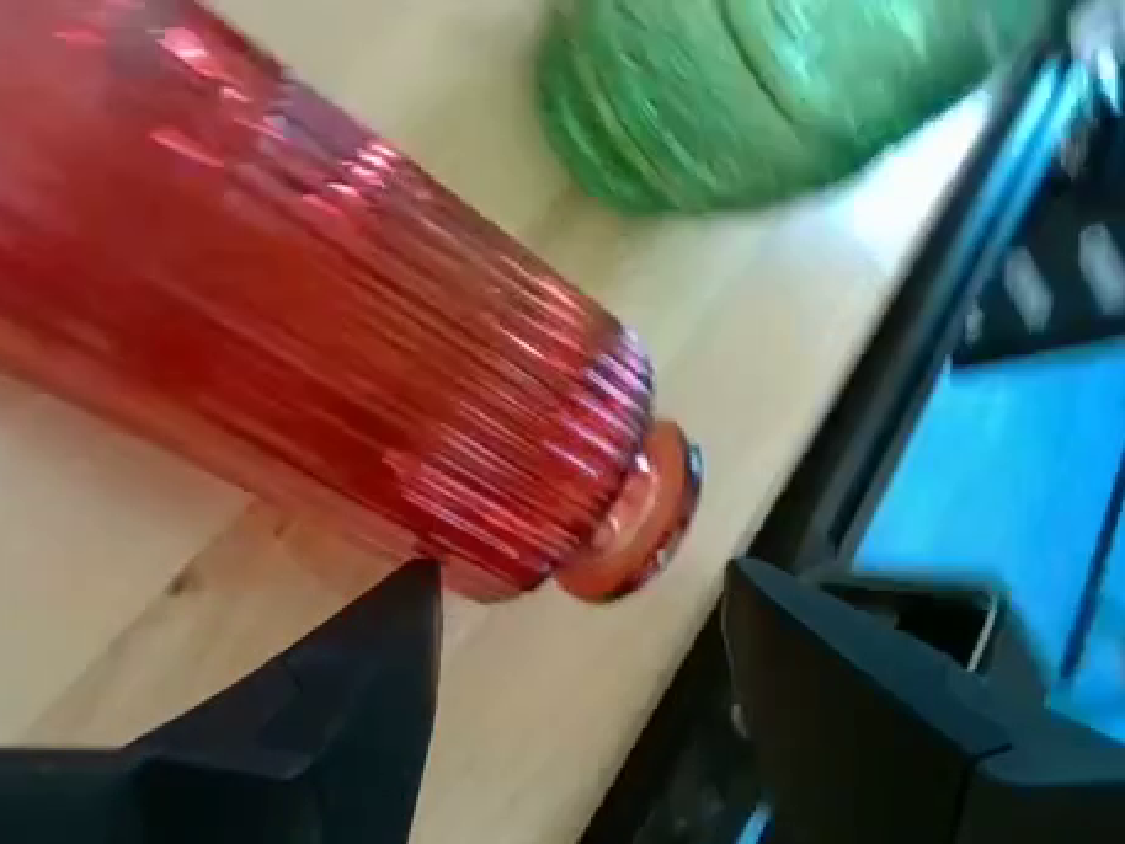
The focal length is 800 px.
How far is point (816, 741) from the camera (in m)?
0.080
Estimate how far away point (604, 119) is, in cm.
15.4
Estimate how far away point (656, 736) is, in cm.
17.4
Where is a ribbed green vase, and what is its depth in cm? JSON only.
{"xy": [722, 102], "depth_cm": 13.5}
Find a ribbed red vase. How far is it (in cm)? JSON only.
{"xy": [60, 173], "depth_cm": 8.6}
